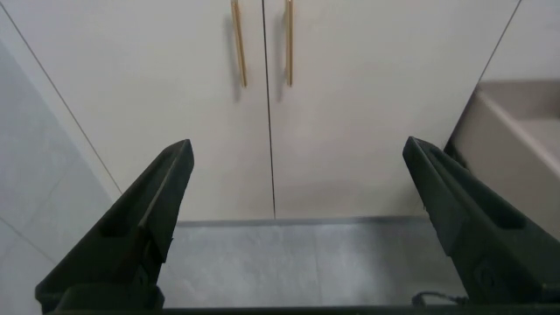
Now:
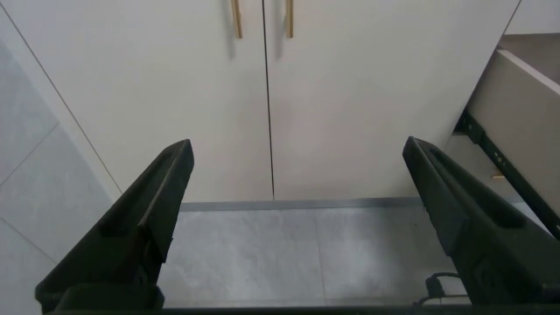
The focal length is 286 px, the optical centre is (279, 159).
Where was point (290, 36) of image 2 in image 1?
[290, 81]
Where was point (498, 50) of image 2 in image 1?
[477, 91]
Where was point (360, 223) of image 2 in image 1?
[356, 239]
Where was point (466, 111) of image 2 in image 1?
[452, 141]
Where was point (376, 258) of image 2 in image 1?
[370, 273]
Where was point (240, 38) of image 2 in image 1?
[245, 85]
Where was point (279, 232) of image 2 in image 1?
[280, 247]
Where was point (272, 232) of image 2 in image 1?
[273, 247]
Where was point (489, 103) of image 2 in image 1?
[471, 137]
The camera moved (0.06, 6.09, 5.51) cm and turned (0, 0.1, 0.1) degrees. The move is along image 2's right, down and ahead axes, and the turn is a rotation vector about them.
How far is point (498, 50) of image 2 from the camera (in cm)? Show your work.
In image 1: (477, 91)
Lens distortion: small
Without the rotation = (477, 91) rotated by (0, -0.1, -0.1) degrees = (476, 91)
Parallax in y = 91 − 50 = 41 px
Pixels from centre = 91 − 159 = -68 px
Depth = (focal length × move down − pixels from centre × move ahead) / parallax = (286 × 6.09 − (-68) × 5.51) / 41 = (1741.74 − (-374.68)) / 41 = 2116.42 / 41 = 51.6 cm
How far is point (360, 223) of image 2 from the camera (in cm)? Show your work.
In image 1: (356, 239)
Lens distortion: small
Without the rotation = (356, 239) rotated by (0, -0.1, -0.1) degrees = (356, 239)
Parallax in y = 239 − 223 = 16 px
Pixels from centre = 239 − 159 = 80 px
Depth = (focal length × move down − pixels from centre × move ahead) / parallax = (286 × 6.09 − 80 × 5.51) / 16 = (1741.74 − 440.8) / 16 = 1300.94 / 16 = 81.3 cm
